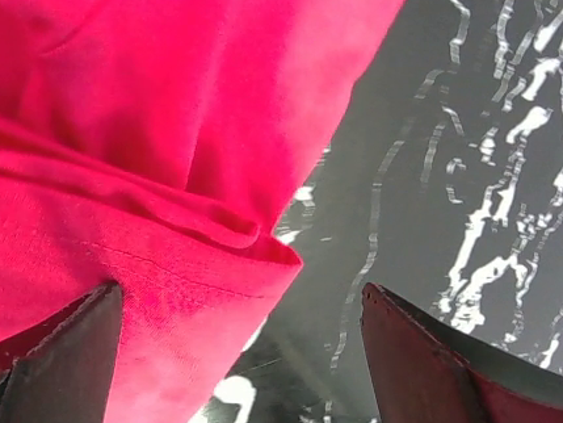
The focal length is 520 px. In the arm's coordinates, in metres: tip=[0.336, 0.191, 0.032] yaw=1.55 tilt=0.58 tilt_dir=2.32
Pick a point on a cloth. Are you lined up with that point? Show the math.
Cloth: at (75, 99)
Spot straight below the gripper: (231, 287)
Offset right in the picture ≈ -0.034 m
Offset up in the picture ≈ 0.056 m
Picture right, in the arm's axes = (cos(yaw), sin(yaw)) = (cos(1.55), sin(1.55)) = (0.021, 1.000)
Picture up, in the arm's axes = (-sin(yaw), cos(yaw)) = (-1.000, 0.021)
Move = offset right × picture right + offset up × picture up = -0.034 × (0.021, 1.000) + 0.056 × (-1.000, 0.021) = (-0.057, -0.033) m
Target = tip + move = (0.336, 0.191) + (-0.057, -0.033) = (0.279, 0.158) m
Length of the move = √((-0.057)² + (-0.033)²) = 0.066 m
Lined up (within 0.02 m)? 0.066 ≥ 0.02, so no
